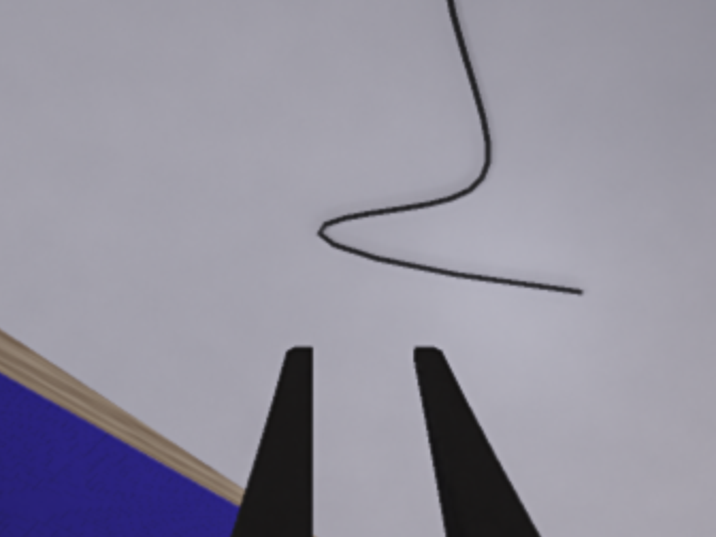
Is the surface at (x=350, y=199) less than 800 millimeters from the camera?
yes

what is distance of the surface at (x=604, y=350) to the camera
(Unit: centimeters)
approx. 42.5 centimeters

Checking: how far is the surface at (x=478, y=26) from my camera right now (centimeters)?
approx. 31.2 centimeters

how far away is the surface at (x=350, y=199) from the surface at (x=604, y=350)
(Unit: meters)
approx. 0.199 meters

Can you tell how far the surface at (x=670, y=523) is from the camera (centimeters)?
approx. 52.1 centimeters

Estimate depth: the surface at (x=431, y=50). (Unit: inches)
approx. 12.5 inches

